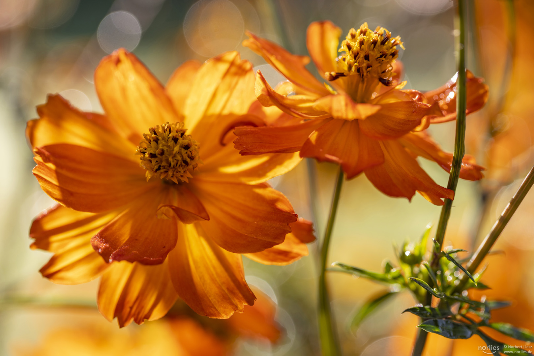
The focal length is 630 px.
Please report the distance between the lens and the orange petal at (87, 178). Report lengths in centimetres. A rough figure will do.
13 cm

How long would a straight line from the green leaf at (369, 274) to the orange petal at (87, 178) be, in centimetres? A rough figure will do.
6 cm

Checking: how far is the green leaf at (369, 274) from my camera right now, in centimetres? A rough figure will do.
12 cm

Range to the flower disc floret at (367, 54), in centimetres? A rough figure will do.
13 cm

